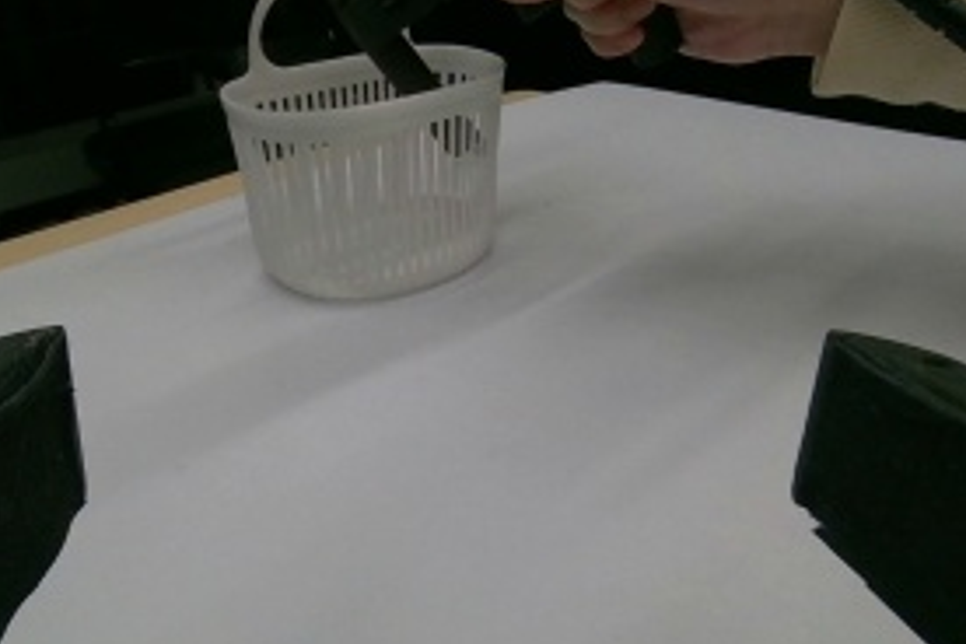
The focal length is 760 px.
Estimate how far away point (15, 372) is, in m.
0.082
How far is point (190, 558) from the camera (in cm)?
23.9
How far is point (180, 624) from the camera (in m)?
0.217
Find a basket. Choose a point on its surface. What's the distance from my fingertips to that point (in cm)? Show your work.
Where the fingertips would meet: pixel (453, 371), depth ~ 11.2 cm
Basket: pixel (365, 162), depth ~ 33.2 cm
Forward = object depth - fingertip depth = 33.2 - 11.2 = 22.0 cm
Right of the fingertips ~ -1.9 cm
Down from the fingertips ~ -8.7 cm
Total distance = sqrt(forward**2 + right**2 + down**2) = sqrt(22.0**2 + (-1.9)**2 + (-8.7)**2) = 23.7 cm
